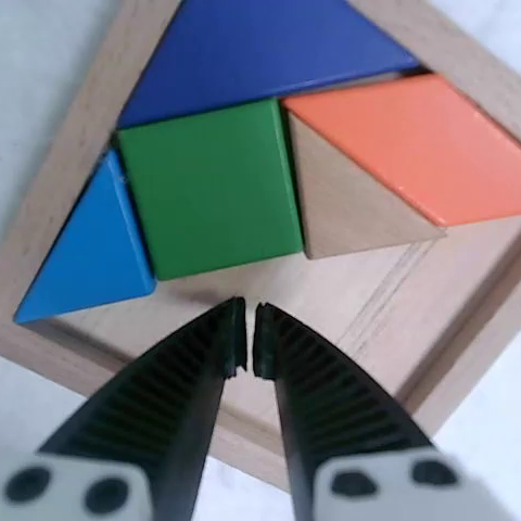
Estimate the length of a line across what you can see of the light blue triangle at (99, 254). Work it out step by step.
Physical size ≈ 2.5 cm
Edge pixels: (61, 233), (155, 286)
Apparent size = √((155 − 61)² + (286 − 233)²) = 108 px
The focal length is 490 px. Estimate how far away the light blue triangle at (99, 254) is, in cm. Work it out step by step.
Distance = focal length × physical size ÷ apparent size = 490 × 2.5 ÷ 108 = 11.3 cm
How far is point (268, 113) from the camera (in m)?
0.110
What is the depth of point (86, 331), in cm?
13.2
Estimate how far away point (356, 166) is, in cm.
11.5
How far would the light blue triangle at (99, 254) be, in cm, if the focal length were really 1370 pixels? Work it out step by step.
Distance = focal length × physical size ÷ apparent size = 1370 × 2.5 ÷ 108 = 31.7 cm
